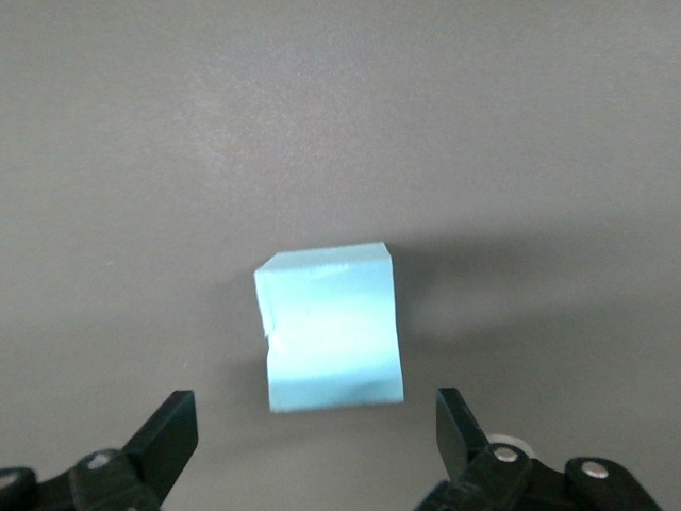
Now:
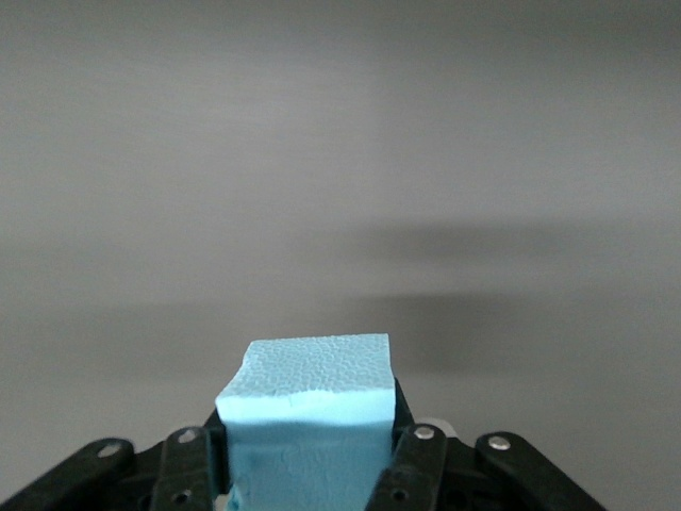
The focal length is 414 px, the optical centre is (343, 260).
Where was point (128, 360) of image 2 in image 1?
[255, 389]
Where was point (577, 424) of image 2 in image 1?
out of view
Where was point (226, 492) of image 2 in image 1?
on the gripper
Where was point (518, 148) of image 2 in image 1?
out of view
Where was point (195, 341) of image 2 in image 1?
hidden
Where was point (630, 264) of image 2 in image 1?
out of view
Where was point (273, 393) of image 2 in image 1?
moved
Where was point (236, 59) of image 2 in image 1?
out of view
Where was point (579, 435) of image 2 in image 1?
out of view
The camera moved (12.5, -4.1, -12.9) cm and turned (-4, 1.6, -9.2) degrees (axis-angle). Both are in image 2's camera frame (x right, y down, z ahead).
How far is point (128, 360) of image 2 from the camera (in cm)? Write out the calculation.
In image 1: (255, 389)
Lens distortion: small
Corrected for the turn = (255, 389) rotated by (4, -1.6, 9.2) degrees = (228, 342)
Shift in x = 228 - 128 = 100 px
Pixels from centre = 228 - 343 = -115 px
Depth = (focal length × move right - pixels from centre × move ahead) / shift = (414 × 12.5 - (-115) × (-12.9)) / 100 = (5175 - 1483.5) / 100 = 3691.5 / 100 = 36.9 cm
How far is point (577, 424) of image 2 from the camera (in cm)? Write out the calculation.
In image 1: out of view, so can't triangulate
Estimated depth ≈ 36.5 cm
